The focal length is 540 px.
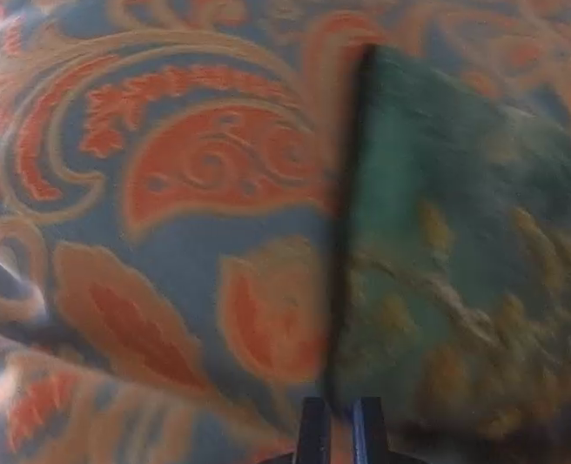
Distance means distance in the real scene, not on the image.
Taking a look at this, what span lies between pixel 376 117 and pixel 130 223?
0.295 feet

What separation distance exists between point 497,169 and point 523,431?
92 mm

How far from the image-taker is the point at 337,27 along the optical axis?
0.667ft

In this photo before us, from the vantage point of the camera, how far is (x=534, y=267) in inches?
6.35

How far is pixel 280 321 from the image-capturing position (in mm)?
147

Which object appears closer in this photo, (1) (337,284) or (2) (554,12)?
(1) (337,284)

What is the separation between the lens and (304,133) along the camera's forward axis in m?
0.17

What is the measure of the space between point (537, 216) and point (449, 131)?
44mm

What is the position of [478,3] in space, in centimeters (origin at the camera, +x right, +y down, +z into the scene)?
(10.4, -13.0, 26.8)

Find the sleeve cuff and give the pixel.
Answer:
[357,224]

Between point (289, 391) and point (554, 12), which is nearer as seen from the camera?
point (289, 391)

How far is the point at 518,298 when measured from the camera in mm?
155

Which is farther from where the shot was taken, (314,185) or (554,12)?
(554,12)

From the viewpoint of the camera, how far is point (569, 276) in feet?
0.53

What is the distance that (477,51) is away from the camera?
237 mm

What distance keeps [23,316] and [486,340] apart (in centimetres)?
13.7

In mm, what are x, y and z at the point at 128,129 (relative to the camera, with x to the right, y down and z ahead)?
(-49, -32, 161)

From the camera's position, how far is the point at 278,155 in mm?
168
